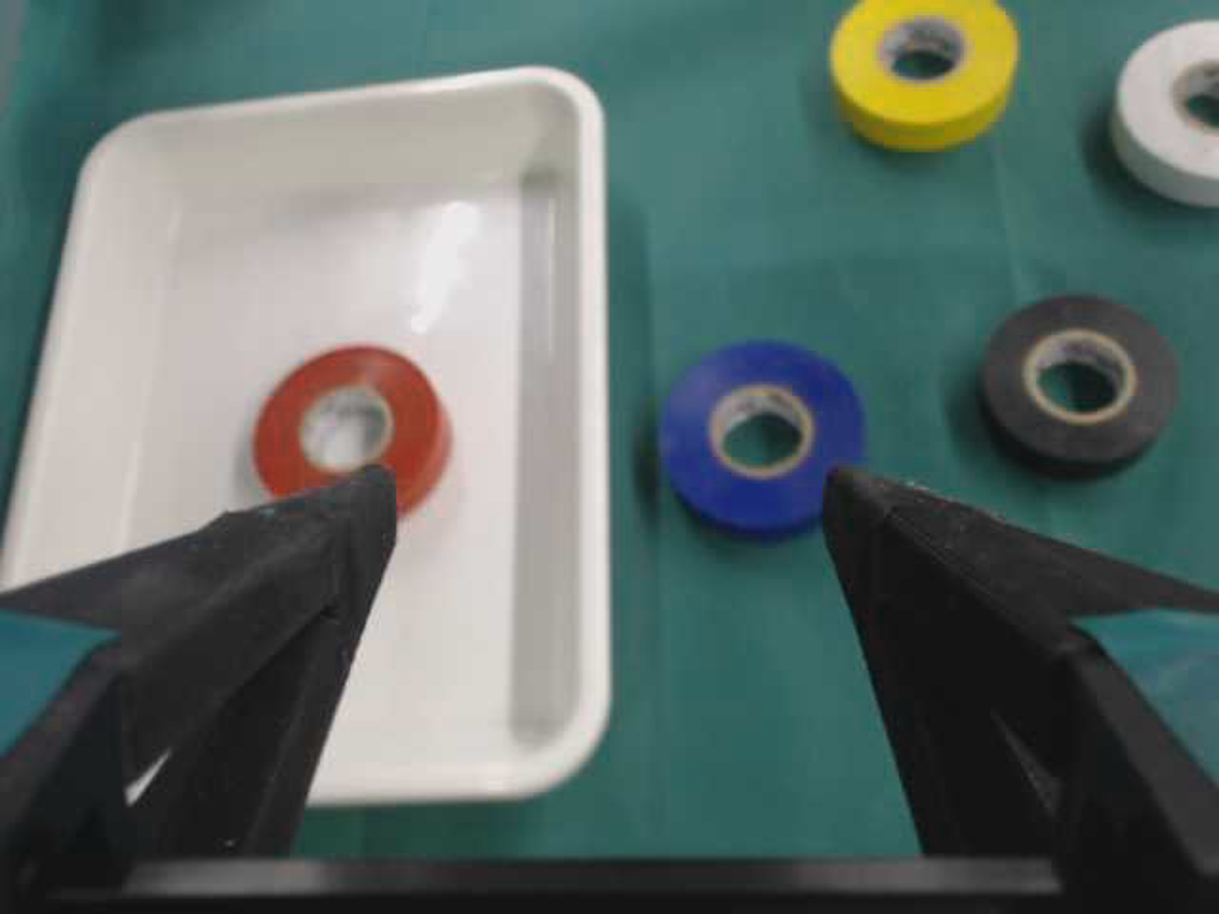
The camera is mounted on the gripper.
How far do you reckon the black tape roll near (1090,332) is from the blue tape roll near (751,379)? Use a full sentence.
The direct distance between the black tape roll near (1090,332) and the blue tape roll near (751,379) works out to 122 mm.
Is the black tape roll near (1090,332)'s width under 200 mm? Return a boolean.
True
